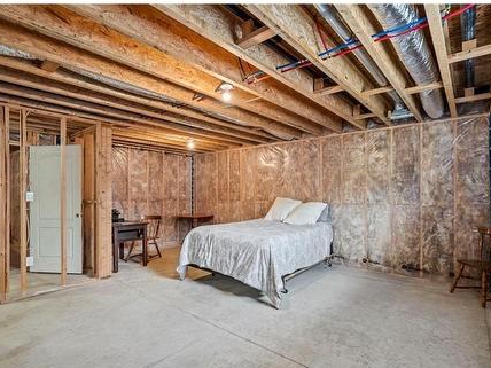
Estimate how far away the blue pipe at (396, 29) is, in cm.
167.3
